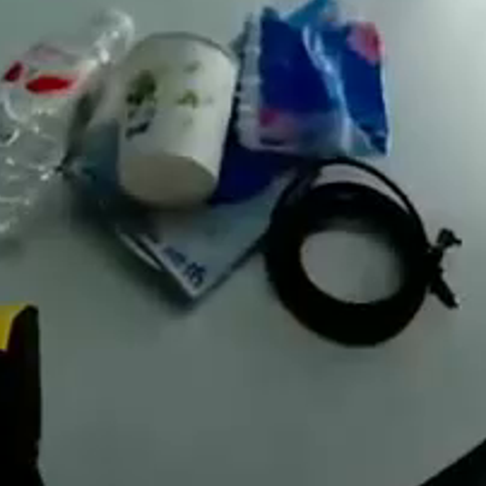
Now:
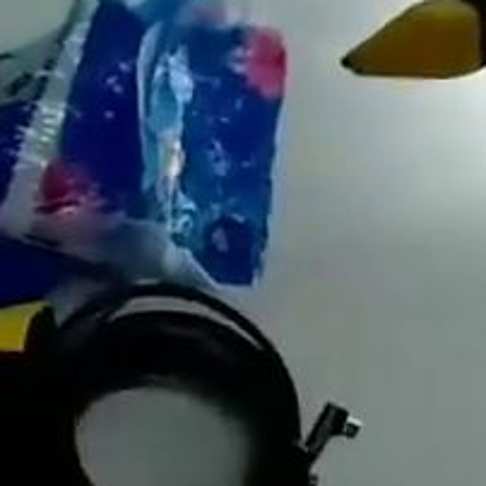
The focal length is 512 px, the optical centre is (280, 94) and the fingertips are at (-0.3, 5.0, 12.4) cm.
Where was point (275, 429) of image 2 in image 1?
[415, 244]
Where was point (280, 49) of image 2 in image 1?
[375, 34]
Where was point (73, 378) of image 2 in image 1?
[295, 222]
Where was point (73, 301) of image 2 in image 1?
[286, 179]
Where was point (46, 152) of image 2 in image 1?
[255, 101]
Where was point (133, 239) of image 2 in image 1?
[323, 135]
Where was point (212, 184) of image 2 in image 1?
[354, 109]
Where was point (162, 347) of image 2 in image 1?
[343, 202]
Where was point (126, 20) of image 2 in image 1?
[282, 27]
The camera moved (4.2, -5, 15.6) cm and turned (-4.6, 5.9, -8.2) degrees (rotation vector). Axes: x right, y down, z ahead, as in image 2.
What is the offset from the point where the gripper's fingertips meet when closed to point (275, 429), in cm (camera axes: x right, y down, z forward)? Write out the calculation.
Match in image 1: (415, 244)
Lens distortion: too large to triangulate
Estimated depth ≈ 16.9 cm
Right of the camera ≈ -0.2 cm
Down from the camera ≈ 13.1 cm
From the fingertips = (right, down, depth) - fingertips = (-0.2, 13.1, 16.9) - (-0.3, 5.0, 12.4) = (0.1, 8.1, 4.5) cm
Would closing now pinch that exact spot? no
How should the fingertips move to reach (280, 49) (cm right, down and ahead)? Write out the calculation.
Match in image 1: (375, 34)
Lens distortion: small
With the camera's turn undone = (375, 34) rotated by (4.6, -5.9, 8.2) degrees = (333, 4)
Shift in x = 333 - 280 = 53 px
Pixels from centre = 333 - 280 = 53 px
Depth = (focal length · move right - pixels from centre · move ahead) / shift = (512 · 4.2 - 53 · 15.6) / 53 = (2150.4 - 826.8) / 53 = 1323.6 / 53 = 25.0 cm
Right of the camera = (x - centre x) · depth / focal length = (280 - 280) · 25.0 / 512 = 0.0 cm
Down from the camera = (y - centre y) · depth / focal length = (49 - 94) · 25.0 / 512 = -2.2 cm
From the fingertips = (right, down, depth) - fingertips = (0.0, -2.2, 25.0) - (-0.3, 5.0, 12.4) = (0.3, -7.2, 12.6) cm
Would closing now pinch that exact spot? no
